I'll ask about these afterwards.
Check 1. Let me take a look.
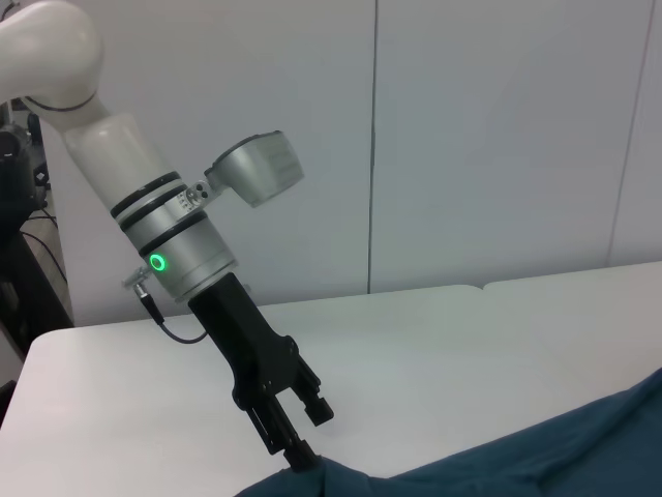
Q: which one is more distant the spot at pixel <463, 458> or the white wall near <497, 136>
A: white wall near <497, 136>
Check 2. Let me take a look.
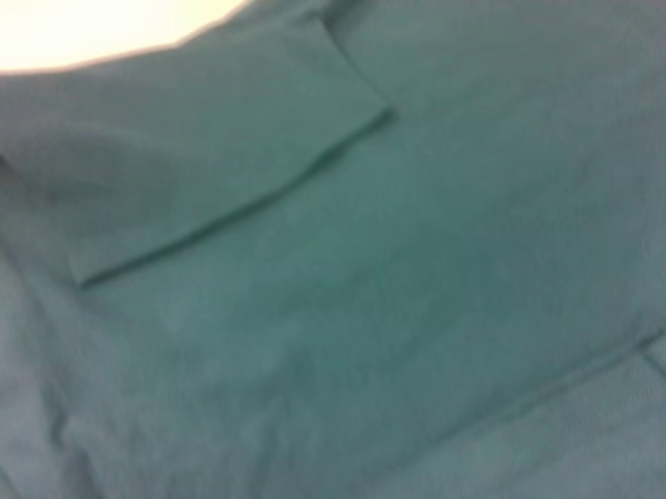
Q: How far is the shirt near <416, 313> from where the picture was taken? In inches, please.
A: 11
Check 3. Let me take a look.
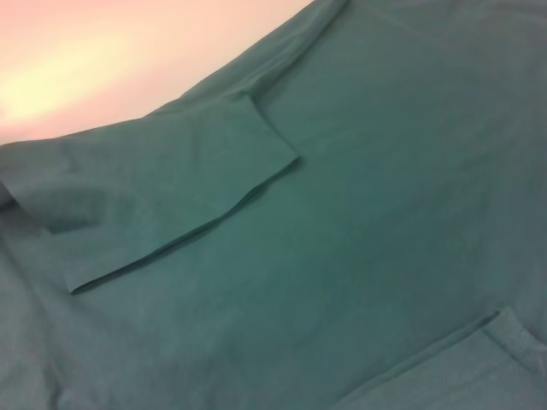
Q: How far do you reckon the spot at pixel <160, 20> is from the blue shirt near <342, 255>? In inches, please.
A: 13
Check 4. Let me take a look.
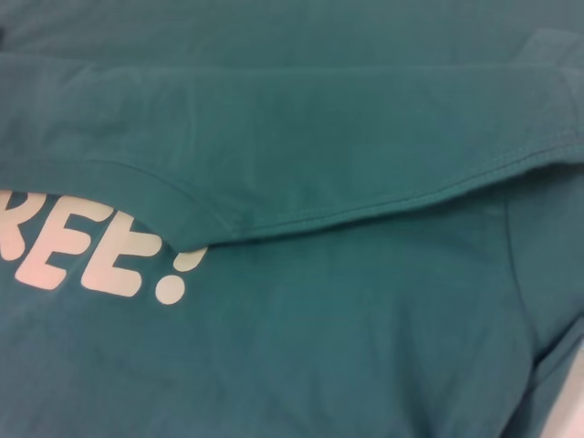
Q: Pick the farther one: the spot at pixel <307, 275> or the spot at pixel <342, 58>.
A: spot at pixel <342, 58>
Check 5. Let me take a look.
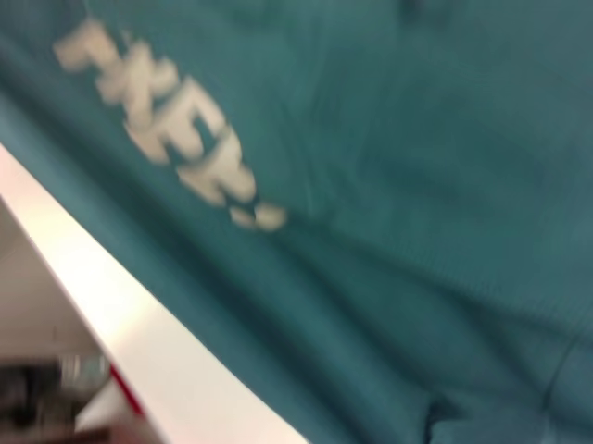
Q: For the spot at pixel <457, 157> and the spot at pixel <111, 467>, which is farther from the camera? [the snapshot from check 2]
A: spot at pixel <457, 157>
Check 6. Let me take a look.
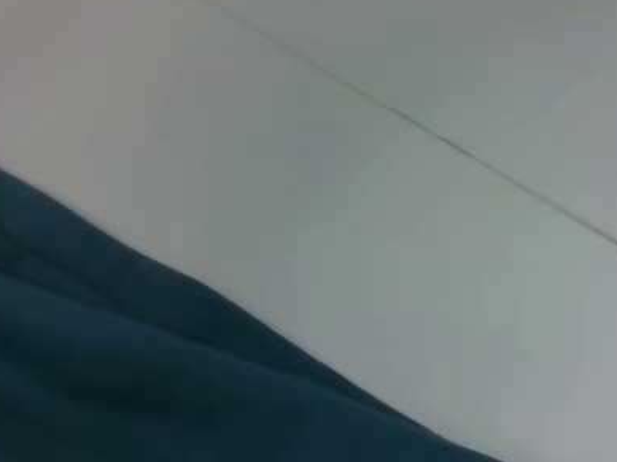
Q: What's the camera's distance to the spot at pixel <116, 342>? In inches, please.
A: 14
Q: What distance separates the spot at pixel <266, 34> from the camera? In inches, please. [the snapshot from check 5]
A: 12
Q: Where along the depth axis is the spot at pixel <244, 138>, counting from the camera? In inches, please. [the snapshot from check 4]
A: 11
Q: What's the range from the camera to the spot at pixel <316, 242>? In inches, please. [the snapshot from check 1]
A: 32
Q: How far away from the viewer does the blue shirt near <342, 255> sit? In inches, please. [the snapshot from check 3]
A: 13
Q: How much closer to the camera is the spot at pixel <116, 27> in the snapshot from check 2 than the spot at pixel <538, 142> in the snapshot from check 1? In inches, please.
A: 16
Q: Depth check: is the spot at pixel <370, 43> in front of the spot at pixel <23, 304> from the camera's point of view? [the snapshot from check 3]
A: No.
